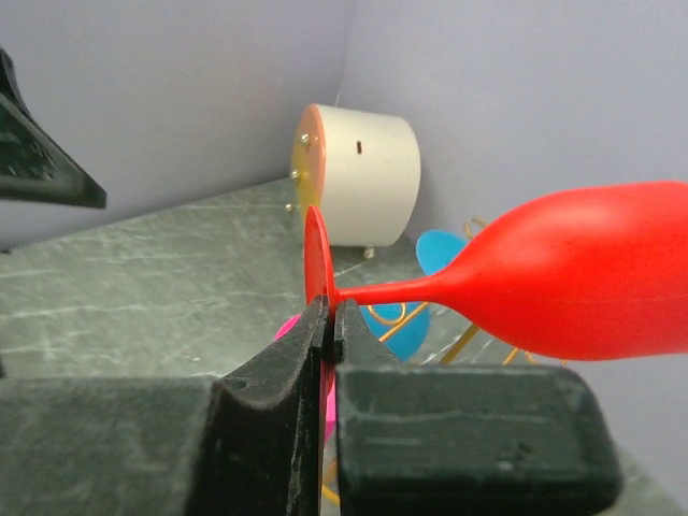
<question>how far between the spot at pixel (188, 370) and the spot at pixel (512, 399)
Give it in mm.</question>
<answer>About 635 mm.</answer>
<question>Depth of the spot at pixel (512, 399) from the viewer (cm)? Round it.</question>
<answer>About 3 cm.</answer>
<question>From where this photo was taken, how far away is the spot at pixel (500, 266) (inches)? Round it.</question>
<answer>About 7 in.</answer>
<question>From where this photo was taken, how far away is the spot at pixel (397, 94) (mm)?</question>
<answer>About 804 mm.</answer>
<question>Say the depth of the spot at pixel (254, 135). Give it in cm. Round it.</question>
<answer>About 85 cm.</answer>
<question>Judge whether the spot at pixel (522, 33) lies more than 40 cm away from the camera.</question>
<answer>Yep.</answer>
